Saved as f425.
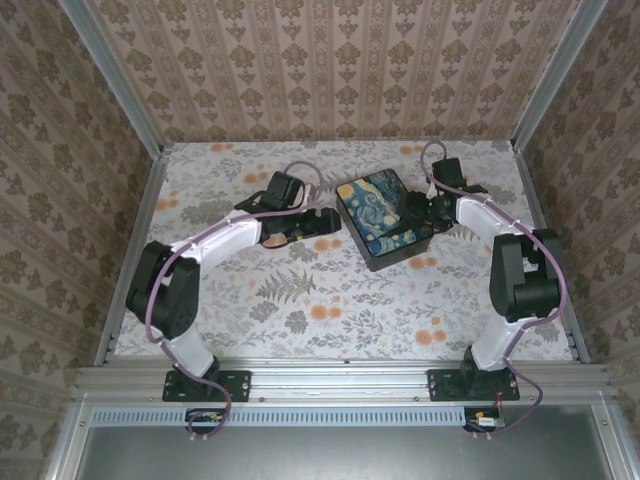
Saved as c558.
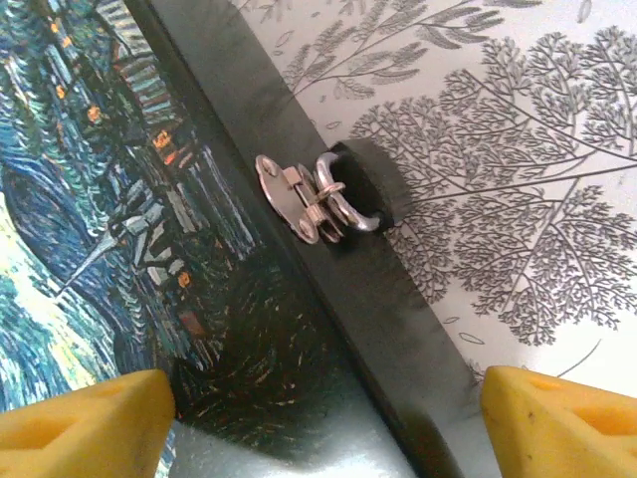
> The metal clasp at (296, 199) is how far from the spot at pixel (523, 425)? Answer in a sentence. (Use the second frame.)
distance from the spot at pixel (523, 425) to the metal clasp at (296, 199) is roughly 67 millimeters
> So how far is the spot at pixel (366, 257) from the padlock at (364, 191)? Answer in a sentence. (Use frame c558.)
The 3D distance between the spot at pixel (366, 257) and the padlock at (364, 191) comes to 19 millimeters.
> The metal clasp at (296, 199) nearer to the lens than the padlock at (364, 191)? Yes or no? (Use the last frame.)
Yes
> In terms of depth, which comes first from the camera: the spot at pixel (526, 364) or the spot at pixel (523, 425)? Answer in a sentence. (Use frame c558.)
When the spot at pixel (526, 364) and the spot at pixel (523, 425) are compared by distance to the camera, the closer is the spot at pixel (523, 425).
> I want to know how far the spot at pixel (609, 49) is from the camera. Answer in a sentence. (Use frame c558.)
The estimated depth of the spot at pixel (609, 49) from the camera is 125 millimeters.
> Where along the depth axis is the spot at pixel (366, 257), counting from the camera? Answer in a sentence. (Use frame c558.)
By my estimate, the spot at pixel (366, 257) is 116 millimeters from the camera.
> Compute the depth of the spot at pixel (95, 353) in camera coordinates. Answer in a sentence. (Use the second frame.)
Looking through the camera, the spot at pixel (95, 353) is about 100 millimeters away.
